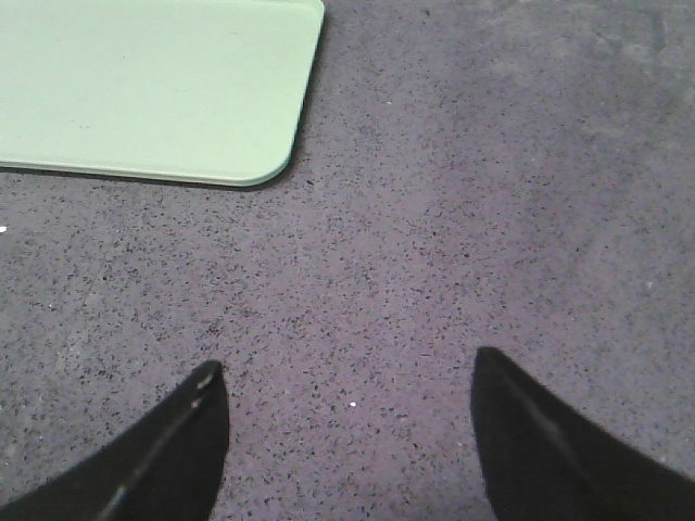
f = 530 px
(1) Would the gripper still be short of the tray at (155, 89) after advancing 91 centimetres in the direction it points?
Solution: No.
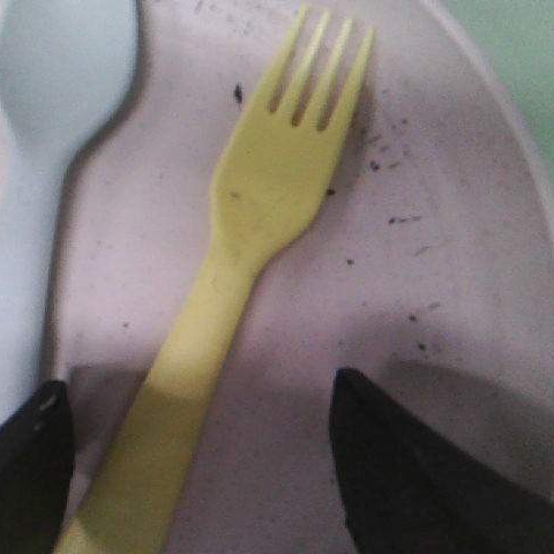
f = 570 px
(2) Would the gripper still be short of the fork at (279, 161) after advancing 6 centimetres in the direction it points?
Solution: No.
